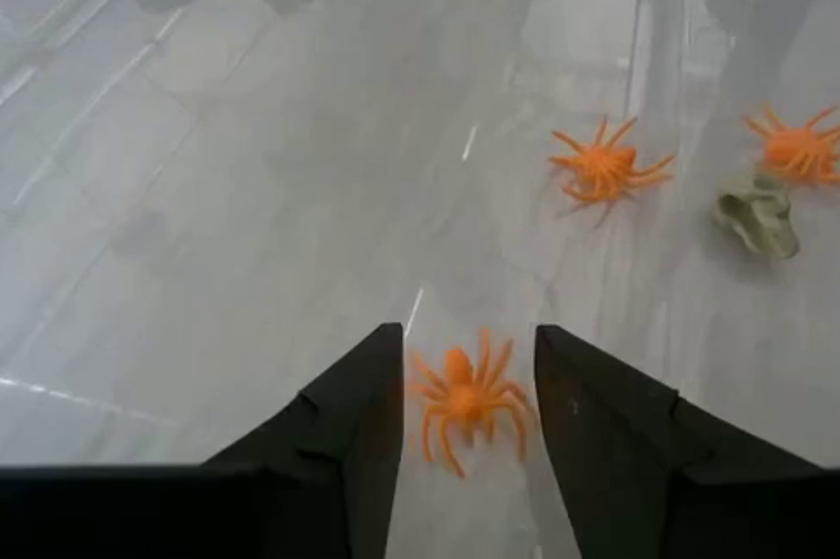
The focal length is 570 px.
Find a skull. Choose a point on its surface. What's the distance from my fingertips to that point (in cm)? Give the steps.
Where the fingertips would meet: at (472, 349), depth ≈ 11.0 cm
Skull: at (758, 218), depth ≈ 13.1 cm
Forward = object depth − fingertip depth = 13.1 − 11.0 = 2.1 cm
Right of the fingertips ≈ 6.9 cm
Down from the fingertips ≈ -2.7 cm
Distance = √(forward² + right² + down²) = √(2.1² + 6.9² + (-2.7)²) = 7.7 cm
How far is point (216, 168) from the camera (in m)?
0.167
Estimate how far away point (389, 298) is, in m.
0.137
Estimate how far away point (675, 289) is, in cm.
13.2
